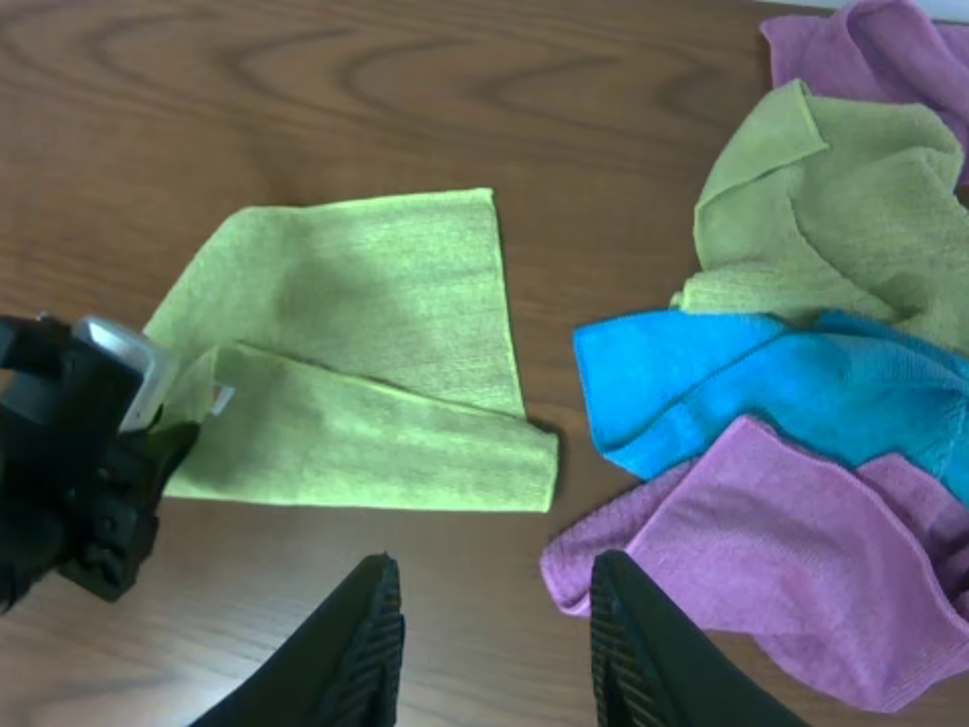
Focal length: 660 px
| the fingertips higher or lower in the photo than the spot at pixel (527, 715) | higher |
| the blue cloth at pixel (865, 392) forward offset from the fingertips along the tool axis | 26.3 centimeters |
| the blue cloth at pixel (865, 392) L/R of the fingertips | right |
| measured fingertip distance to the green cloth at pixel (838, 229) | 38.7 centimeters |
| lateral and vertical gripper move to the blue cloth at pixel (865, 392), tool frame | right: 21.5 centimeters, down: 10.1 centimeters |
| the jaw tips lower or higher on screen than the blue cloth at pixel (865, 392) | lower |
